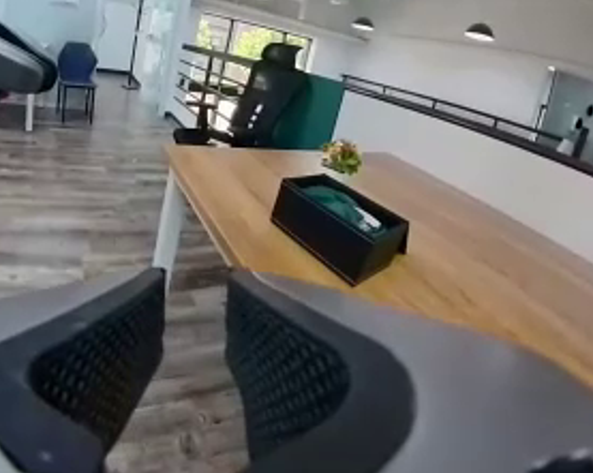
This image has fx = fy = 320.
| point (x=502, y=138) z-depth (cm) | 108 |
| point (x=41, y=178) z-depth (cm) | 170 |
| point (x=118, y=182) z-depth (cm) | 203 |
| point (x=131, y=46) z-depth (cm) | 403 |
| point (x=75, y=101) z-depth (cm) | 284 |
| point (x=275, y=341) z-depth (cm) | 10 |
